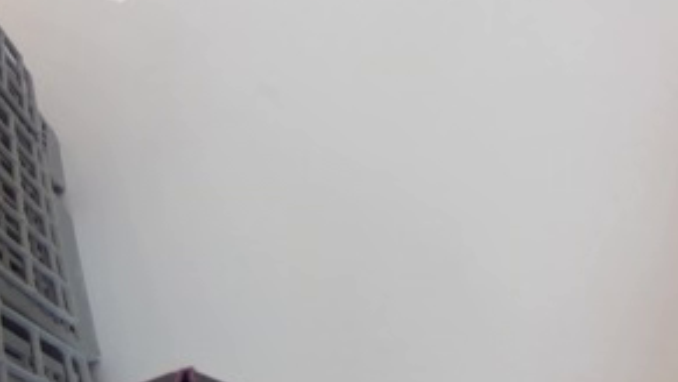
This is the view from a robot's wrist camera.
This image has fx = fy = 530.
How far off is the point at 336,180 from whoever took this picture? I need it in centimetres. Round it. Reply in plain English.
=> Looking through the camera, the point at 336,180 is about 25 centimetres away.
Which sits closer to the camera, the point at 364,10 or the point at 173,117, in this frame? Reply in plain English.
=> For the point at 364,10 versus the point at 173,117, closer to the camera is the point at 173,117.
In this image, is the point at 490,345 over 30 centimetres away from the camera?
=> No.
